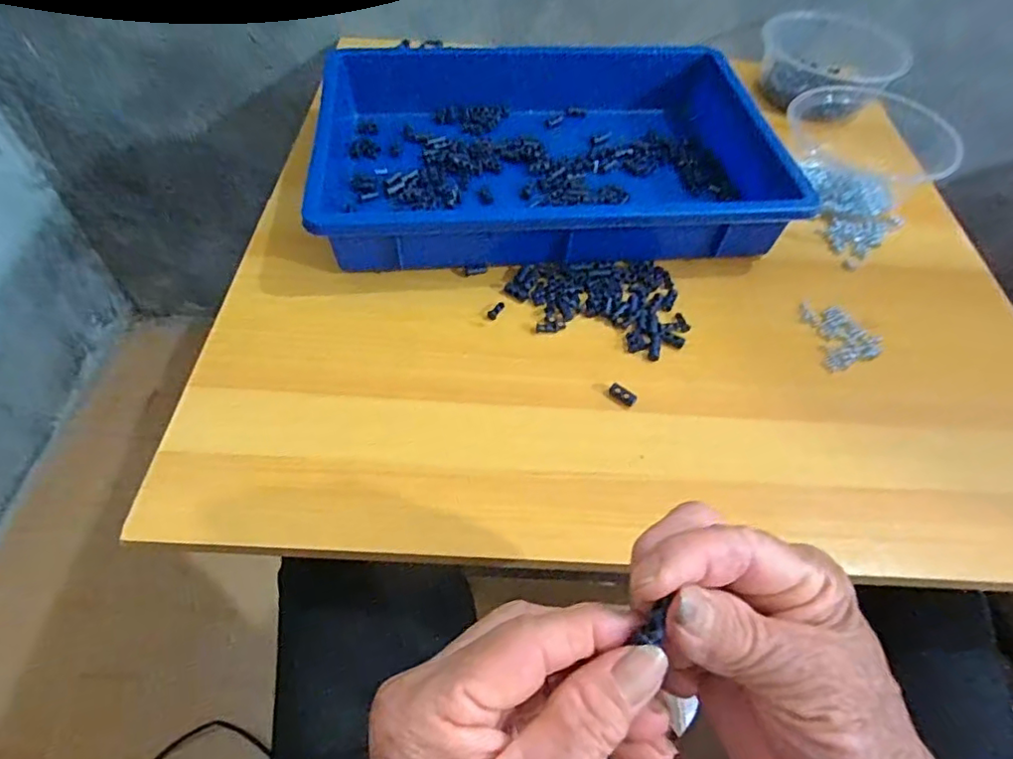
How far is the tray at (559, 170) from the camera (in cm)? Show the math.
Endpoints: (302, 206), (813, 186)
Real size ~ 44.4 cm
Size in the image = sqrt((813 - 302)**2 + (206 - 186)**2) = 511 px
Focal length ~ 580 px
Depth = focal length * real size / size in the image = 580 * 44.4 / 511 = 50.4 cm
